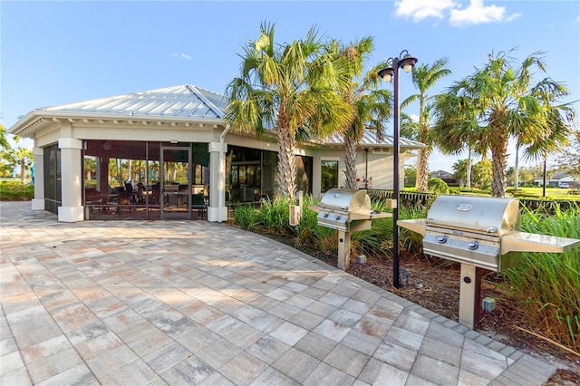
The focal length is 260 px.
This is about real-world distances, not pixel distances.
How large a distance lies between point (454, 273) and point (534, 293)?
64.7 inches

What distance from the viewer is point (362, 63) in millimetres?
9359

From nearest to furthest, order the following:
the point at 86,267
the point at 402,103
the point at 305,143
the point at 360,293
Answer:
the point at 360,293 → the point at 86,267 → the point at 305,143 → the point at 402,103

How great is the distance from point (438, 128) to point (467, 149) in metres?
1.20

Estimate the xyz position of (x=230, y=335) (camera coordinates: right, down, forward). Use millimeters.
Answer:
(-572, 1375, 2529)

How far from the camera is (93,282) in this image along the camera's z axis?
3.77 meters

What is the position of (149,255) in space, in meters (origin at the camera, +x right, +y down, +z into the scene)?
(-2.71, 1.21, 5.05)

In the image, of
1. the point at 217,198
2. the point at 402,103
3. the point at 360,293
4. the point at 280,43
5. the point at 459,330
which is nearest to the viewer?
the point at 459,330

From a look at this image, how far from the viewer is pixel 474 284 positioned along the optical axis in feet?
8.75

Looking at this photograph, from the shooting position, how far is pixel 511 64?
8219 mm

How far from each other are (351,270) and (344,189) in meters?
1.38

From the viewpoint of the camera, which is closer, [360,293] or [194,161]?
[360,293]

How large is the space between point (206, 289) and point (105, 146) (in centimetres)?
823

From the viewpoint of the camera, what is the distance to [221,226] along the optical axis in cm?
827

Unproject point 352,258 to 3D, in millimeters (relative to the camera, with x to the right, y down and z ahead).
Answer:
(1196, 1247, 4984)

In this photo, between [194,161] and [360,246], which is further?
[194,161]

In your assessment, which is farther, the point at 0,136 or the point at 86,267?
the point at 0,136

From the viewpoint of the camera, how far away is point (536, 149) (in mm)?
8023

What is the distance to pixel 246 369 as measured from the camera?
2070mm

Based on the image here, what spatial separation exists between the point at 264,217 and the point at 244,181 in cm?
303

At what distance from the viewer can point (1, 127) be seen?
1988cm

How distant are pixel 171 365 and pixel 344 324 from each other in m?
1.65

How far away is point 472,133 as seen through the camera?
26.5ft
